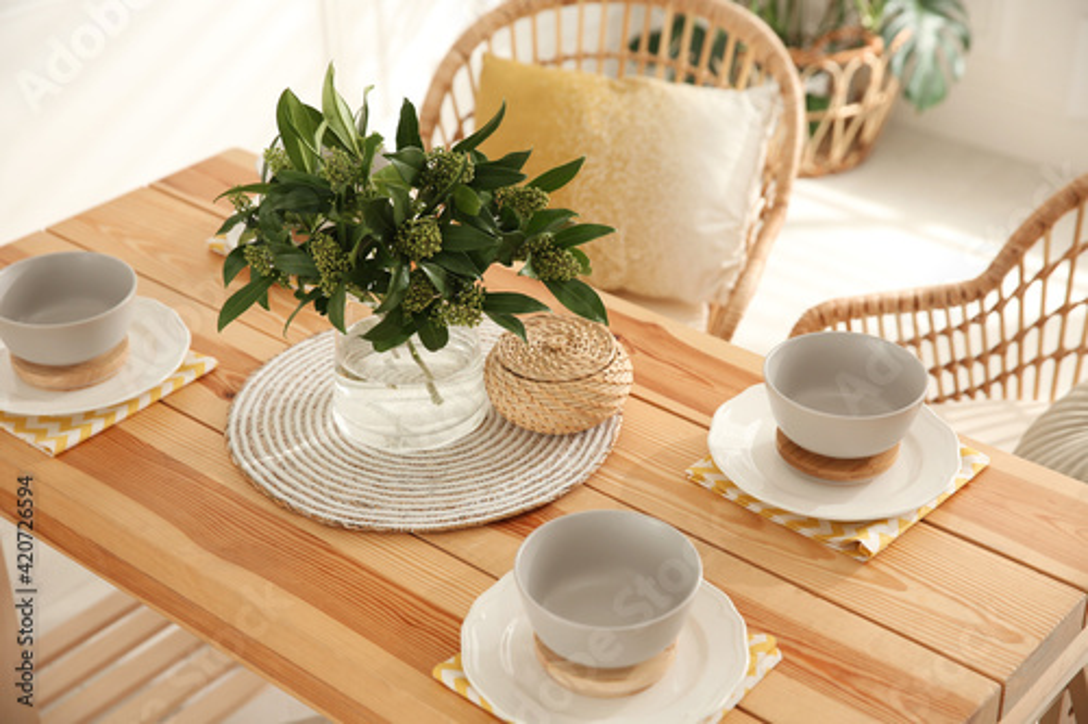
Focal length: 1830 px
What's the z-distance of the green foliage bouquet from the camera?
About 1.64 m
What distance separates the white cushion at column 643, row 168 from the white plate at column 830, row 498?
About 0.83 m
please estimate depth for the yellow checkered placemat at column 749, row 681
About 1.53 m
